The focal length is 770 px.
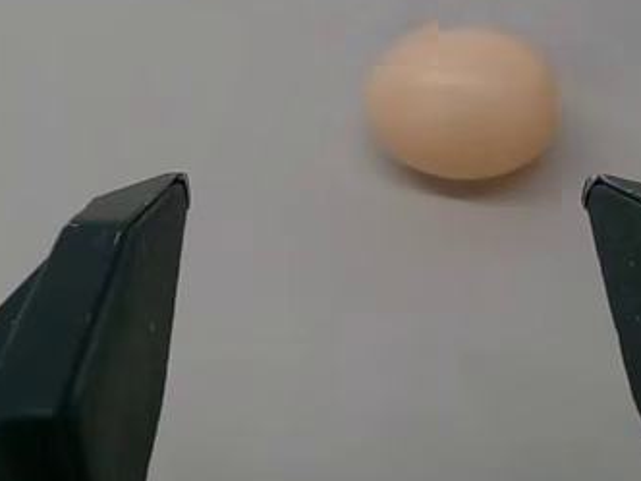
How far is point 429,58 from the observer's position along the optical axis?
0.18 metres

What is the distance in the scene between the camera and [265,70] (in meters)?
0.23

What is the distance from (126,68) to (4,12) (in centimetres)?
6.9

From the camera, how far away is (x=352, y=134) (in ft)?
0.70

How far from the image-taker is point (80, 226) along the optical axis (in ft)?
0.25

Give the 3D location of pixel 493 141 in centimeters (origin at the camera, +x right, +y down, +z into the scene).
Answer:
(4.1, -2.4, 18.0)

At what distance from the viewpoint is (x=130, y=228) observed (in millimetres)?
76

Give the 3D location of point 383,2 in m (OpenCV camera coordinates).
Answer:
(0.020, -0.078, 0.244)

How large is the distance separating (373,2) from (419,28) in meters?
0.02

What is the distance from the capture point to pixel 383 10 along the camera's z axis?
0.24m

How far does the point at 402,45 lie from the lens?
192 millimetres

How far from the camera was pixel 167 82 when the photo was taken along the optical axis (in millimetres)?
237

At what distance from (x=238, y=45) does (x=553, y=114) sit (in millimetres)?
106

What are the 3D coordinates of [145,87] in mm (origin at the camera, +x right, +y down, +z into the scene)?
(-55, -48, 237)

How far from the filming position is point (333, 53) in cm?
23.3
